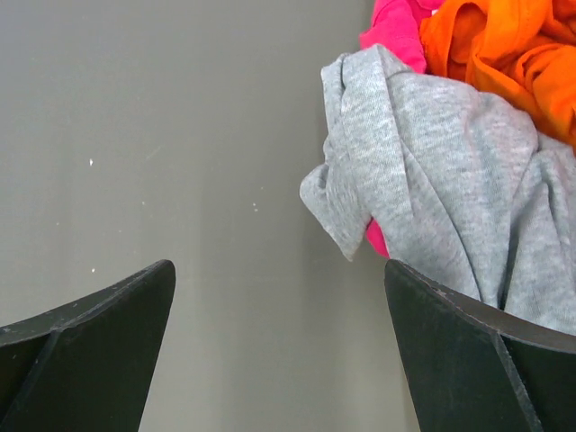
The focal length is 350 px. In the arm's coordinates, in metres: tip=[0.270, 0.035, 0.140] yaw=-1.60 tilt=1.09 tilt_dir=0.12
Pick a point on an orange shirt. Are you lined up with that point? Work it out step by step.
Orange shirt: at (510, 49)
Spot straight below the gripper: (327, 276)
Offset right in the image ~ 0.113 m
Offset up in the image ~ 0.113 m
Image right, in the arm's axes = (cos(yaw), sin(yaw)) = (cos(-1.60), sin(-1.60)) = (-0.029, -1.000)
Image up, in the arm's axes = (-sin(yaw), cos(yaw)) = (1.000, -0.029)
Move = offset right * image right + offset up * image up = 0.113 * (-0.029, -1.000) + 0.113 * (1.000, -0.029) = (0.110, -0.116) m
New position = tip + move = (0.270, 0.035) + (0.110, -0.116) = (0.380, -0.081) m
Length of the move = sqrt(0.110**2 + (-0.116)**2) = 0.160 m
Lined up (within 0.02 m)? 0.160 >= 0.02, so no
